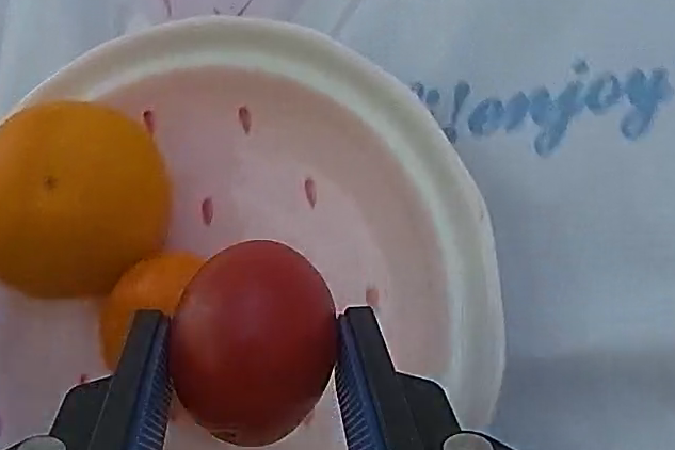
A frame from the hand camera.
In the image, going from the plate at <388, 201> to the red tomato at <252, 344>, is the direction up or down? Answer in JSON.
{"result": "down"}
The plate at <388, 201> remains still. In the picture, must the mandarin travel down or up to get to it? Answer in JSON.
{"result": "up"}
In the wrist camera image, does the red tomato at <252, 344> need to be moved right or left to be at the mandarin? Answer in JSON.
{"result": "left"}
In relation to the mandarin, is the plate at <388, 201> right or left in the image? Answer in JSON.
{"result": "right"}
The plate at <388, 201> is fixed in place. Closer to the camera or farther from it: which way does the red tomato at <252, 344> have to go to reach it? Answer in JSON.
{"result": "farther"}
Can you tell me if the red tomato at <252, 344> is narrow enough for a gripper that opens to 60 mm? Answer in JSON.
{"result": true}
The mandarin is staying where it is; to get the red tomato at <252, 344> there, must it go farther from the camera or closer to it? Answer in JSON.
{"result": "farther"}
